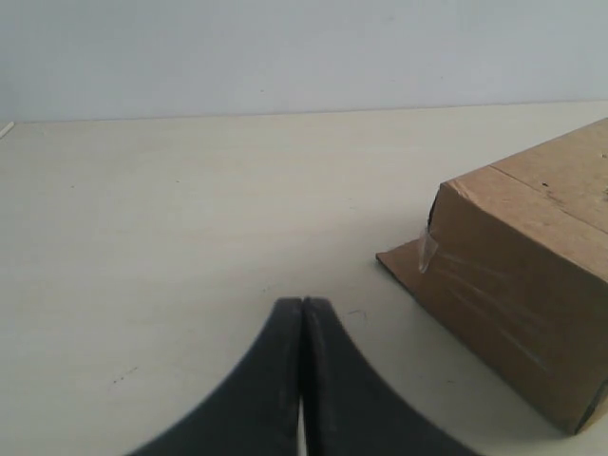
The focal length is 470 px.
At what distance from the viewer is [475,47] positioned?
636mm

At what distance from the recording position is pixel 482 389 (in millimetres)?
302

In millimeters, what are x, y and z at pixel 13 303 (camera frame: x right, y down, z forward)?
(-230, 77, 377)

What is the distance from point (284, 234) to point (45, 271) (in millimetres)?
210

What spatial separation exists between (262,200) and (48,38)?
36.5 cm

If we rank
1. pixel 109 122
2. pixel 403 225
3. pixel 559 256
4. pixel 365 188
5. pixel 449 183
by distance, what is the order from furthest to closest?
pixel 109 122
pixel 365 188
pixel 403 225
pixel 449 183
pixel 559 256

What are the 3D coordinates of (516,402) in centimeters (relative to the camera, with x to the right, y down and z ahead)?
(13.3, 12.2, 29.4)

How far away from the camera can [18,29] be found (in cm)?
59.1

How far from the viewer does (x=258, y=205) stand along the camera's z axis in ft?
1.585

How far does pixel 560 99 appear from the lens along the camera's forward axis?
0.692 metres

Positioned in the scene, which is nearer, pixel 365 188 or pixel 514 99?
pixel 365 188

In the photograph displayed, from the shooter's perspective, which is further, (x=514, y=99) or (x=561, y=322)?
(x=514, y=99)

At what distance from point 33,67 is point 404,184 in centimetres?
50.5

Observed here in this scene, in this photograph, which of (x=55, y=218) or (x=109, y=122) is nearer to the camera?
(x=55, y=218)

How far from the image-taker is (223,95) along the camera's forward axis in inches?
26.06

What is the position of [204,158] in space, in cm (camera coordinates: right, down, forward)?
(-12.0, -6.0, 57.5)

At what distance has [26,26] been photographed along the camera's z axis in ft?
1.933

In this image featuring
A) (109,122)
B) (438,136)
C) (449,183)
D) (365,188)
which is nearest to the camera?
(449,183)

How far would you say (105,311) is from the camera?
36.7 centimetres

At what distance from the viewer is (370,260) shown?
408 millimetres

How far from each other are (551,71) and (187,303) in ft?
1.943

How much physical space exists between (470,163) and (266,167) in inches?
9.38

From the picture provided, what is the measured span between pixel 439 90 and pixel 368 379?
0.651 meters
